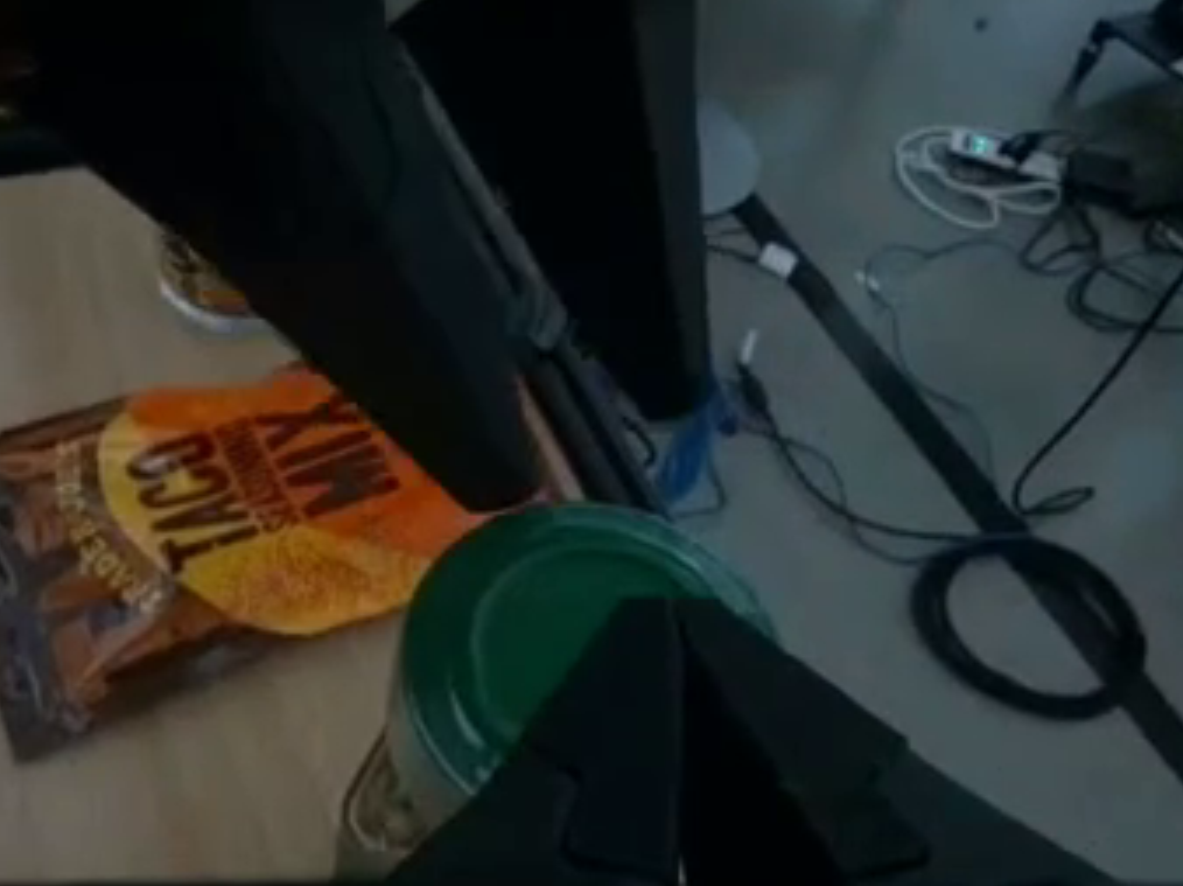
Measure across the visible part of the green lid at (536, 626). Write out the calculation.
Actual size ~ 3.9 cm
Edge pixels: (401, 699), (691, 543)
Size in the image = sqrt((691 - 401)**2 + (699 - 543)**2) = 329 px
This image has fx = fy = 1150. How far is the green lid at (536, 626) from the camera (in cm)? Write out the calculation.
Depth = focal length * actual size / size in the image = 1150 * 3.9 / 329 = 13.6 cm
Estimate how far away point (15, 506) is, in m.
0.240
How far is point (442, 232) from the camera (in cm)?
12.7
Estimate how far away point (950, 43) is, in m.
2.498
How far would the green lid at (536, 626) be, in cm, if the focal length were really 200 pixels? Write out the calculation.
Depth = focal length * actual size / size in the image = 200 * 3.9 / 329 = 2.4 cm
